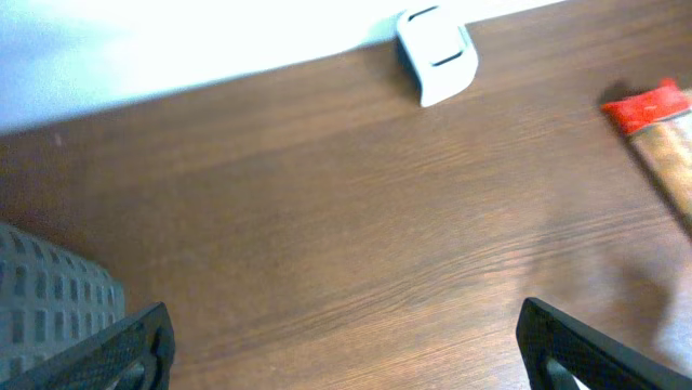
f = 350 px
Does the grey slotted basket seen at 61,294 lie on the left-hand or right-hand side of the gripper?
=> left
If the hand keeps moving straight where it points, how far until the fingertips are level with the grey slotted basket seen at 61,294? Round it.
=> approx. 0.18 m
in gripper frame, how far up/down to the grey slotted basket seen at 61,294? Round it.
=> 0.16 m down
